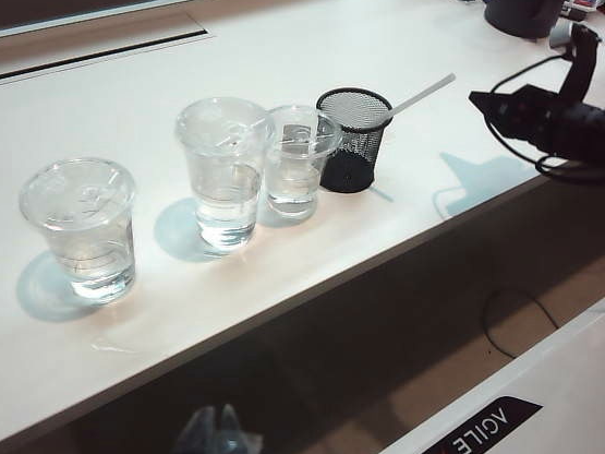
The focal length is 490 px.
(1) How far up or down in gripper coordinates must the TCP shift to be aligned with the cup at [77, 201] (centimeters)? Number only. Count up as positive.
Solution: -10.7
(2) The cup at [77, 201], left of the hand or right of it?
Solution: left
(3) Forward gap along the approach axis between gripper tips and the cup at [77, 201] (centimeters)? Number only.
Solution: 32.2
